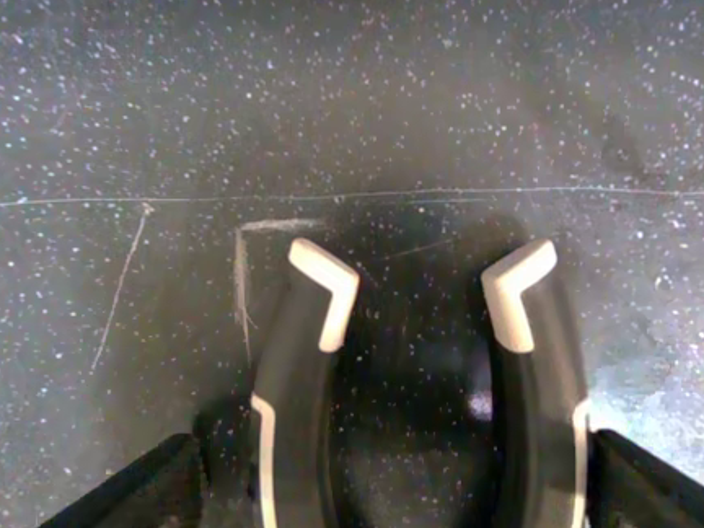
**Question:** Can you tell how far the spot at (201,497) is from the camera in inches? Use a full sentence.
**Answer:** Measured from the camera, the spot at (201,497) is 3.6 in away.

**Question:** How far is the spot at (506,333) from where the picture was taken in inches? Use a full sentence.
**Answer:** The distance from the camera to the spot at (506,333) is 3.3 in.

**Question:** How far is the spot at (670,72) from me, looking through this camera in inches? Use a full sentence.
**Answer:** Relative to the camera, the spot at (670,72) sits at a depth of 3.8 in.

